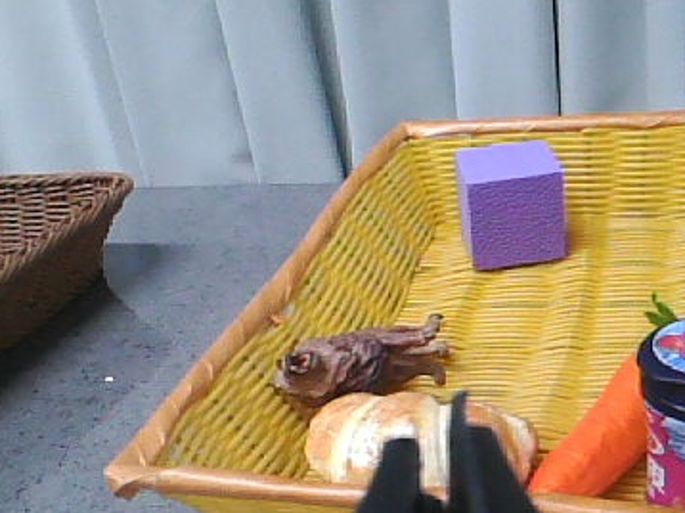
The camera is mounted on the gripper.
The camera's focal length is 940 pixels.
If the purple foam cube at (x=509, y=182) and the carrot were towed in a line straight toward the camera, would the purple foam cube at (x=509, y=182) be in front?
no
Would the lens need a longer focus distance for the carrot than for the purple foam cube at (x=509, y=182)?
no
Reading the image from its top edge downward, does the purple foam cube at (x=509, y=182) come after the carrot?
no
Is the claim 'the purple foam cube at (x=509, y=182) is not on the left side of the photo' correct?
yes
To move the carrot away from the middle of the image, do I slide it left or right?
right
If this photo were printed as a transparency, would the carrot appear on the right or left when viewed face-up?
right
